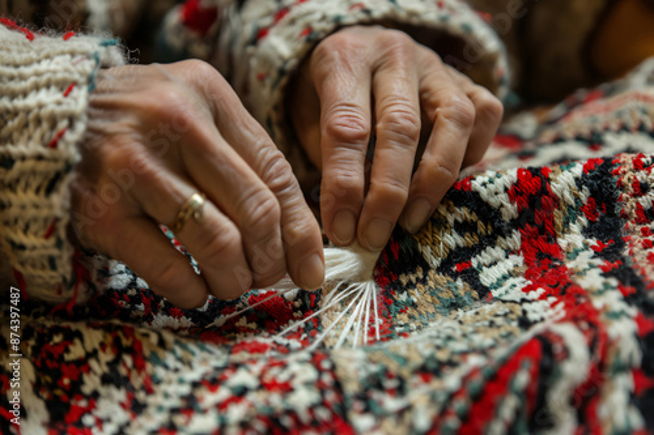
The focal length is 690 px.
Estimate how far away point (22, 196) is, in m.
0.26
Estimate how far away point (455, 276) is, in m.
0.30
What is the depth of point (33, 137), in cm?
25.6
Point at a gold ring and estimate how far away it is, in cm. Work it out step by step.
Position in the image: (189, 212)
Opposite edges: (173, 231), (203, 193)
Size in the image = √((203 - 173)² + (231 - 193)²) = 48 px
Real size ≈ 1.9 cm
Depth = focal length × real size / size in the image = 690 × 1.9 / 48 = 27.3 cm
